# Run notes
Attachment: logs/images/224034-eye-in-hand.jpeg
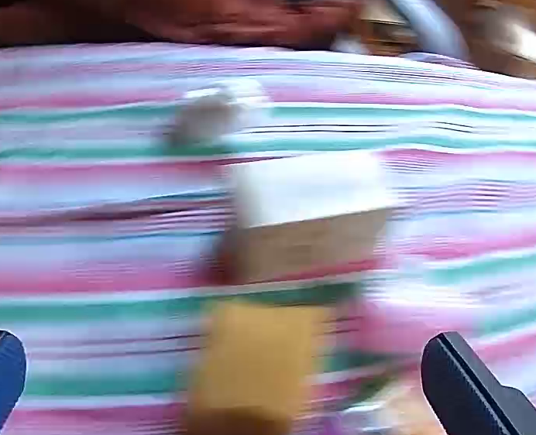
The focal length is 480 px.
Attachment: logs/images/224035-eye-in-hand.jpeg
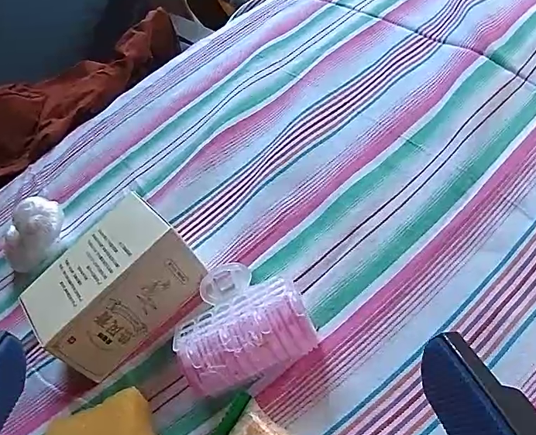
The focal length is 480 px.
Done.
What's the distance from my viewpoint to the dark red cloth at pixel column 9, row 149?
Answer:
The dark red cloth at pixel column 9, row 149 appears at a camera distance of 52.3 cm.
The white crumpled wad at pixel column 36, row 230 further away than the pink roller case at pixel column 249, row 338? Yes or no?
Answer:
yes
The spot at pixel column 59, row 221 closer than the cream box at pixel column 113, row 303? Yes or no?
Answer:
no
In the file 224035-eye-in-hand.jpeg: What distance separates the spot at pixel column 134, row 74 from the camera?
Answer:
In camera coordinates, the spot at pixel column 134, row 74 has a depth of 57.2 cm.
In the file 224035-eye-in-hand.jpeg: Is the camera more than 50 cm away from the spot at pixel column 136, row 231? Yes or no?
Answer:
no
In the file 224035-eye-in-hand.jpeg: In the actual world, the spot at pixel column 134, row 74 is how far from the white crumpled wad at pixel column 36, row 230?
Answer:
From the spot at pixel column 134, row 74 to the white crumpled wad at pixel column 36, row 230 it is 31.3 cm.
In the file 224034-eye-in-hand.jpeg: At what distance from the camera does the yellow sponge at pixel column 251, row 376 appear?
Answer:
The yellow sponge at pixel column 251, row 376 is at a depth of 20.6 cm.
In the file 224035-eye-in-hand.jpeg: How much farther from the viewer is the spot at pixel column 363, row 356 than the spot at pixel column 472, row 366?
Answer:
Compared with the spot at pixel column 472, row 366, the spot at pixel column 363, row 356 is farther from the lens by 12.7 cm.
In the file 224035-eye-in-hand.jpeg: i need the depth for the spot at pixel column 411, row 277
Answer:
In camera coordinates, the spot at pixel column 411, row 277 has a depth of 23.8 cm.
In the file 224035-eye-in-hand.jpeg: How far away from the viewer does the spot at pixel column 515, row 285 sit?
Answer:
Measured from the camera, the spot at pixel column 515, row 285 is 21.2 cm away.
